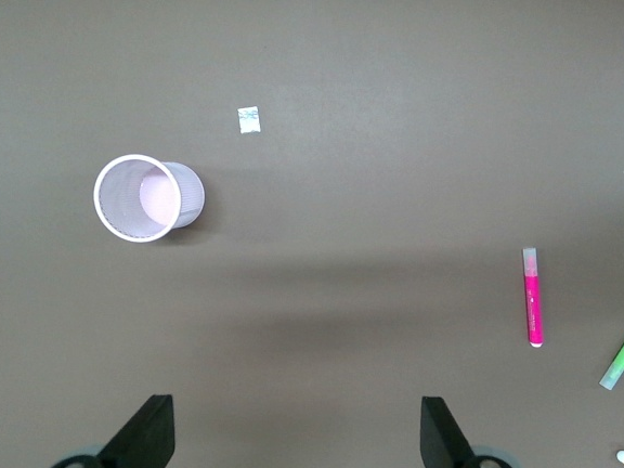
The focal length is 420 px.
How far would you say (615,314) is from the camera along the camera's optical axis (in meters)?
0.533

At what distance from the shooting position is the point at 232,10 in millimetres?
504

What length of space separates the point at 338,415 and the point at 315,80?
1.438ft

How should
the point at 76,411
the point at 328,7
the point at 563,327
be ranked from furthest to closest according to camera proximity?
the point at 76,411 > the point at 563,327 > the point at 328,7

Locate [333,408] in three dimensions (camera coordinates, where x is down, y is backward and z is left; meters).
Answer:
(0.240, -0.565, -0.029)

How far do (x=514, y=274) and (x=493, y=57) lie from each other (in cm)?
26.9

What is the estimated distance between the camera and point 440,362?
1.808 ft

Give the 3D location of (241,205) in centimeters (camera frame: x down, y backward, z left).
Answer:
(-3.6, -53.4, 8.9)

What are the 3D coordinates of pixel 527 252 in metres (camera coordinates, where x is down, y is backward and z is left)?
(0.024, -0.526, -0.275)

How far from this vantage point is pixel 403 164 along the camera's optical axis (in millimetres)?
520

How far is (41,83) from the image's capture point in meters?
0.524

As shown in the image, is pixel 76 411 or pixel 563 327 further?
pixel 76 411

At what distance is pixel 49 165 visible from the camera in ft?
1.762

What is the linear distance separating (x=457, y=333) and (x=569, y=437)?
223 millimetres

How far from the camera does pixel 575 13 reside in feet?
1.603

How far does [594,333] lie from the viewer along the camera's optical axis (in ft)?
1.763

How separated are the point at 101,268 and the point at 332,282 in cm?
30.1

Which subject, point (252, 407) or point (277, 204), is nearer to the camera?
point (277, 204)

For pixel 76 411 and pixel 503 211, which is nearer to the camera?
pixel 503 211

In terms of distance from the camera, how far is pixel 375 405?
56.3cm

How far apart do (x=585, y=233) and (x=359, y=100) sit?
33.3cm

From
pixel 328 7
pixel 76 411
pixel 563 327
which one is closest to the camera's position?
pixel 328 7

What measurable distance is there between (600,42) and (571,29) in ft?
0.127
